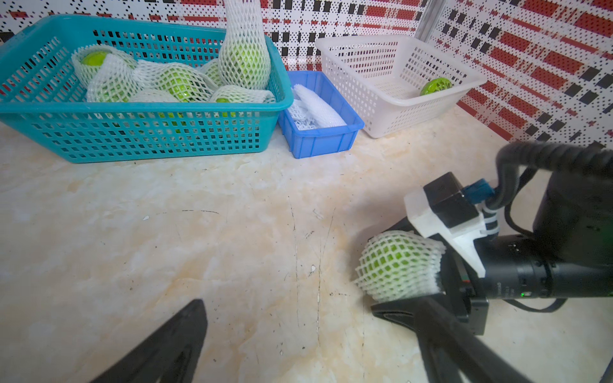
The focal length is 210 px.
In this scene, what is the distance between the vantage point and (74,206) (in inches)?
10.61

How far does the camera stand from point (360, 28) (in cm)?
64.4

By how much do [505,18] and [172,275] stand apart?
0.887 meters

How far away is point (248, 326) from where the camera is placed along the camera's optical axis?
0.223 meters

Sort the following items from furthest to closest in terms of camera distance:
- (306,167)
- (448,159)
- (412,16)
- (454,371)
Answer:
(412,16) > (448,159) > (306,167) > (454,371)

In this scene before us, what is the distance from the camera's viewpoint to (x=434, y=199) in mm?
171

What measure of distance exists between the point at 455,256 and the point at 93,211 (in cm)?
41.8

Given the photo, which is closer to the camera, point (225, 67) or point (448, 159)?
point (225, 67)

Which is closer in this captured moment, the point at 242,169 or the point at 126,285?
the point at 126,285

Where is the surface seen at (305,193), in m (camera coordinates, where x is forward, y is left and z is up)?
(0.342, 0.008, -0.007)

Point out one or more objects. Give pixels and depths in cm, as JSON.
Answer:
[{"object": "apple", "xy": [394, 265], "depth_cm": 22.9}]

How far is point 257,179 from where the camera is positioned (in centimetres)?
34.4

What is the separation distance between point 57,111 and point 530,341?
581mm

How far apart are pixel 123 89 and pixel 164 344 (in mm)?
382

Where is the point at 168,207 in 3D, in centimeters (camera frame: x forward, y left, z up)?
(28.9, 19.0, -2.4)

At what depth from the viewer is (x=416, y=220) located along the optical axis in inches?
6.92

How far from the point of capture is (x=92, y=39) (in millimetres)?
370

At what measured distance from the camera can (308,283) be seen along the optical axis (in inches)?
10.21
